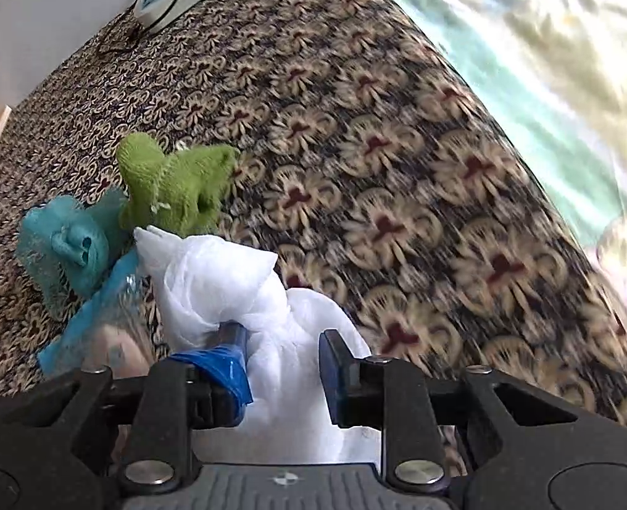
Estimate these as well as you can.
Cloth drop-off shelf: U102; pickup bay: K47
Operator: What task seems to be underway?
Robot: The gripper seems to be picking up or placing a piece of soft cloth.
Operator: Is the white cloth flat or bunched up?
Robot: Bunched up
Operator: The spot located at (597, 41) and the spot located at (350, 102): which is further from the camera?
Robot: spot located at (597, 41)
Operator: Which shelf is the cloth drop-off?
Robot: Shelf U102
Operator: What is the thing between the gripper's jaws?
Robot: It is a soft, crumpled white cloth.
